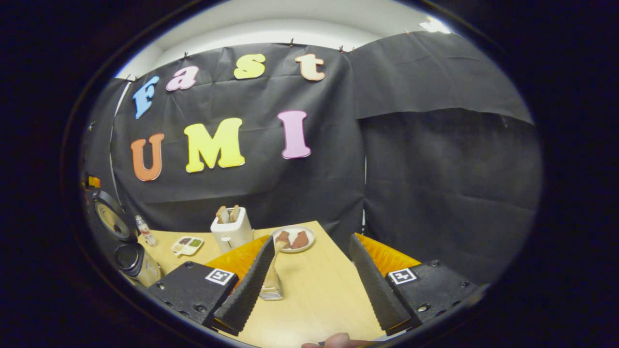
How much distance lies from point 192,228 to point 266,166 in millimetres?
652

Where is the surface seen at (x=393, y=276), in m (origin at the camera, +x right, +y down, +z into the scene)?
(0.048, 0.065, 0.062)

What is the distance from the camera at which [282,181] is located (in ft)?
2.90

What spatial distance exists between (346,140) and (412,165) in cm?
45.2

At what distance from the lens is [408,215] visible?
69.6 centimetres

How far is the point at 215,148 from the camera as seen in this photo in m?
0.74

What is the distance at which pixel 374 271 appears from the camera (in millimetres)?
77

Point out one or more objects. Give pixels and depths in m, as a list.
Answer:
- basting brush (272, 291): 0.276 m
- table (314, 289): 0.342 m

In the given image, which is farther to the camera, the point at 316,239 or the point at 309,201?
the point at 309,201

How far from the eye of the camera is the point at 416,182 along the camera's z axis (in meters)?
0.65

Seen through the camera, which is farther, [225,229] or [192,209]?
[192,209]

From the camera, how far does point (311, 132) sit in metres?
0.89

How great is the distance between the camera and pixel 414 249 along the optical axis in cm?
63.5

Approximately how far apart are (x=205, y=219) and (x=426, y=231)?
1.22 meters

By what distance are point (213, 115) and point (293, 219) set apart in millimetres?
876

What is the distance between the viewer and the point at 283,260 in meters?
0.49

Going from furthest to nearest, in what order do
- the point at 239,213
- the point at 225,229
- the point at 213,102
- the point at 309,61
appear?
1. the point at 309,61
2. the point at 213,102
3. the point at 239,213
4. the point at 225,229

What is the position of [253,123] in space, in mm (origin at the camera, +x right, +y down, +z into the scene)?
(-327, -351, 800)
